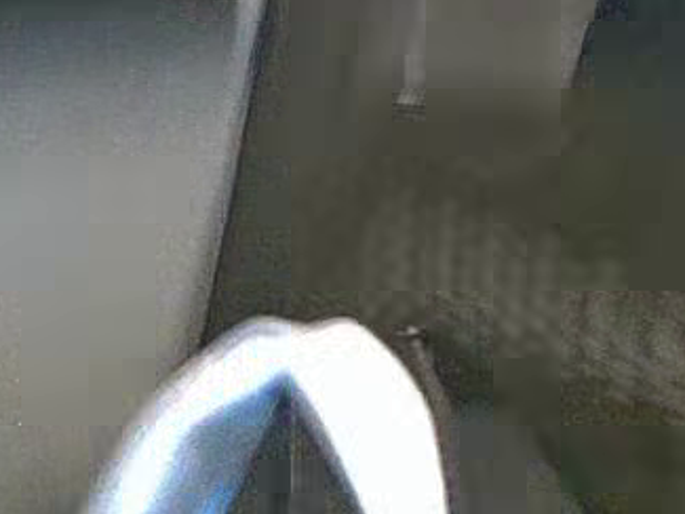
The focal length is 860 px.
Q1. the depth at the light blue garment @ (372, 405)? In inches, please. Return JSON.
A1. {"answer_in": 3.5}

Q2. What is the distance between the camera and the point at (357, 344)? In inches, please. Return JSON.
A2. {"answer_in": 3.8}

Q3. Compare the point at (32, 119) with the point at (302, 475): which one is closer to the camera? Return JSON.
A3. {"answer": "point at (302, 475)"}

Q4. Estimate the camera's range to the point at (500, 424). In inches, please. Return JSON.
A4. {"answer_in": 3.5}

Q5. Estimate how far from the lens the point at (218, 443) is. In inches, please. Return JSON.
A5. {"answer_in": 3.7}

